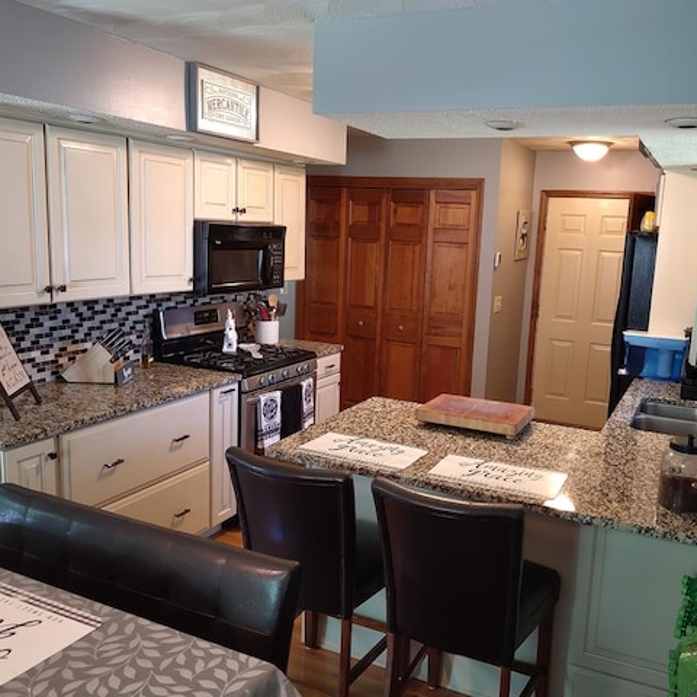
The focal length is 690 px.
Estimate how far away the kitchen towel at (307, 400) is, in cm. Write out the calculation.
Opposite edges: (307, 378), (309, 426)
Physical span ≈ 28.7 cm
Span in the image = √((309 - 307)² + (426 - 378)²) = 48 px
Distance from the camera = focal length · physical span / span in the image = 690 · 28.7 / 48 = 412.6 cm
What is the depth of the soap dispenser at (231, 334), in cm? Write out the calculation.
Opposite edges: (230, 309), (226, 353)
Physical span ≈ 26.2 cm
Span in the image = √((230 - 226)² + (353 - 309)²) = 44 px
Distance from the camera = focal length · physical span / span in the image = 690 · 26.2 / 44 = 410.9 cm
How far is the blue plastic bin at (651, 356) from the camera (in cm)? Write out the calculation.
Opposite edges: (624, 356), (685, 356)
Physical span ≈ 34.0 cm
Span in the image = 685 - 624 = 61 px
Distance from the camera = focal length · physical span / span in the image = 690 · 34.0 / 61 = 384.6 cm
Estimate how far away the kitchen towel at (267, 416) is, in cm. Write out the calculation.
Opposite edges: (269, 391), (268, 447)
Physical span ≈ 29.9 cm
Span in the image = √((269 - 268)² + (447 - 391)²) = 56 px
Distance from the camera = focal length · physical span / span in the image = 690 · 29.9 / 56 = 368.4 cm
